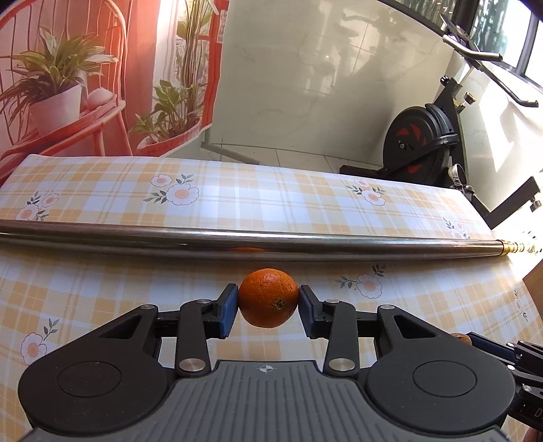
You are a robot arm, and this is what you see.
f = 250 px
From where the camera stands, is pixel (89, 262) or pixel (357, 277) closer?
Pixel (89, 262).
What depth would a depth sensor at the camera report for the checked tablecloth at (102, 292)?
179 mm.
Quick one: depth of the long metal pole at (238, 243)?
213 mm.
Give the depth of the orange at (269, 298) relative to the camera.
137 mm.
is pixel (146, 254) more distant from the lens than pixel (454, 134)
No.
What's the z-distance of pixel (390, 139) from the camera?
1189 mm.
